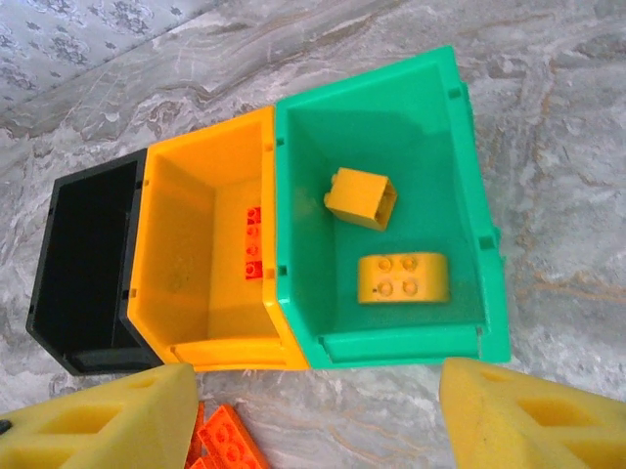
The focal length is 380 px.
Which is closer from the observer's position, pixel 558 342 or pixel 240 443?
pixel 558 342

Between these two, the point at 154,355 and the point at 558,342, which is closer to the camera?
the point at 558,342

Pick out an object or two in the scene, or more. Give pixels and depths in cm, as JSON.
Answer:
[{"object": "red lego", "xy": [252, 243], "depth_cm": 31.1}, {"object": "green bin", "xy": [430, 127], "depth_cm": 28.2}, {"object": "black bin", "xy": [60, 264], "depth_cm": 34.3}, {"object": "yellow-orange bin", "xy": [186, 264], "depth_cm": 31.8}]

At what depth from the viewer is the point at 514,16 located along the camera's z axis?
0.30 metres

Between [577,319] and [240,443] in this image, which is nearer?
[577,319]

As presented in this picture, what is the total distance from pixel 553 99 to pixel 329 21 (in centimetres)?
22.2

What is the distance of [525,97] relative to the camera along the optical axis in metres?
0.28

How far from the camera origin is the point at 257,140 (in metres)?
0.29

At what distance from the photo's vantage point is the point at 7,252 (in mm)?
505

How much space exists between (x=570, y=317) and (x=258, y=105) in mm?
319

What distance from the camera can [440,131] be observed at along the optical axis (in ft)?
0.94

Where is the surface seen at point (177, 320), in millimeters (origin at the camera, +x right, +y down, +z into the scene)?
(-107, 68, 299)

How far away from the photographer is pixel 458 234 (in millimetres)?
266

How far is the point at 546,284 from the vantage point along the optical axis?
23.7 cm

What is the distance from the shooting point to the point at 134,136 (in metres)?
0.46

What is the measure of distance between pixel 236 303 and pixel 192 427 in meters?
0.24

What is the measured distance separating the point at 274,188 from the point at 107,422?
0.19m

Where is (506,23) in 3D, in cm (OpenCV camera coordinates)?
(15.1, -16.6, 29.7)
